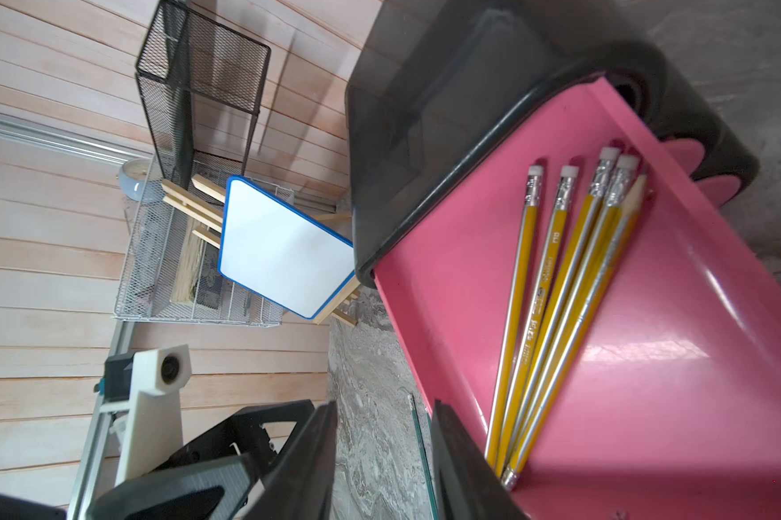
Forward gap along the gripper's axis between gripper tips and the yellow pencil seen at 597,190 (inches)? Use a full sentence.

Looking down the gripper's axis, the fingertips are behind the yellow pencil seen at 597,190 by 2.5 in.

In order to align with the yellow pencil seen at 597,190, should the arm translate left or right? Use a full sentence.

The side of the gripper that the yellow pencil seen at 597,190 is on is the right.

